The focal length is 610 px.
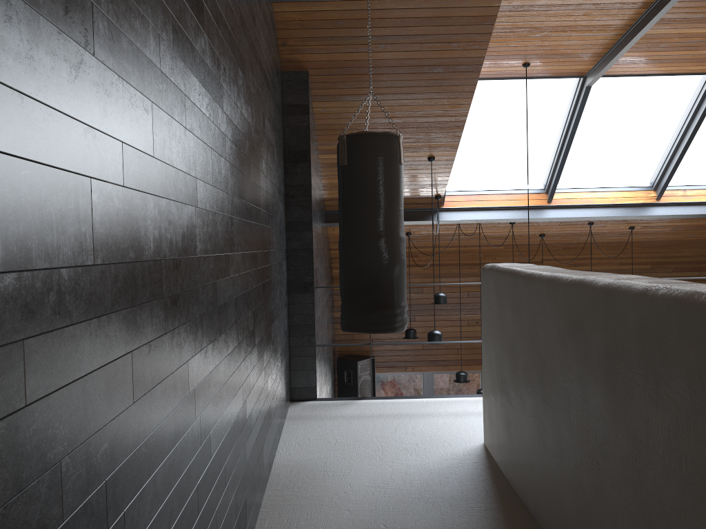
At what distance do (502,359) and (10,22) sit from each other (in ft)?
9.40

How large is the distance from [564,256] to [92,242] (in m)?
8.79

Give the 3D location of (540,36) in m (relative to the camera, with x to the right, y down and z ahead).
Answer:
(1.59, -1.94, 5.21)

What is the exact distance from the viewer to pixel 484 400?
12.2 ft

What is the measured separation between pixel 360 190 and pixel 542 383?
5.72 ft

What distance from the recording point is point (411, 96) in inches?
205

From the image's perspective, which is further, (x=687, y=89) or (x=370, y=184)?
(x=687, y=89)

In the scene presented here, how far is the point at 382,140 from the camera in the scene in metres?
3.78

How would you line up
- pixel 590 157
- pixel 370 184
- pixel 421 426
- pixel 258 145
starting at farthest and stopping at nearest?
pixel 590 157 > pixel 421 426 > pixel 370 184 > pixel 258 145

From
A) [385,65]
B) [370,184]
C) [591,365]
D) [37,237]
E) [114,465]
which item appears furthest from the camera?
[385,65]

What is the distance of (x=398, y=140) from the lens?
12.7 ft

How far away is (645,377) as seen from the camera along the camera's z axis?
162cm

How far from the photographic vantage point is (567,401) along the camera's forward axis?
2240 mm

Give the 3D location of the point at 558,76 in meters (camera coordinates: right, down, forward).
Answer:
(2.05, -1.87, 6.09)

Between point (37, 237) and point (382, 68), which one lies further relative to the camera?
point (382, 68)

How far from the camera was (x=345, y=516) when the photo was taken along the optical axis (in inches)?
110

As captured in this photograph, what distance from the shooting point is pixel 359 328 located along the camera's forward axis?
3828mm

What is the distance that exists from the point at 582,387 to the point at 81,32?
1.82 m

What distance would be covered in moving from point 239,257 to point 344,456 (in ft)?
5.46

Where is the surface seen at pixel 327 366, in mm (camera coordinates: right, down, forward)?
(-287, 1143, 6785)

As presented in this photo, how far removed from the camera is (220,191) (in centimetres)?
209

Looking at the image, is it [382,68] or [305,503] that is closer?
[305,503]

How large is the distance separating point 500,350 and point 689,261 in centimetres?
741
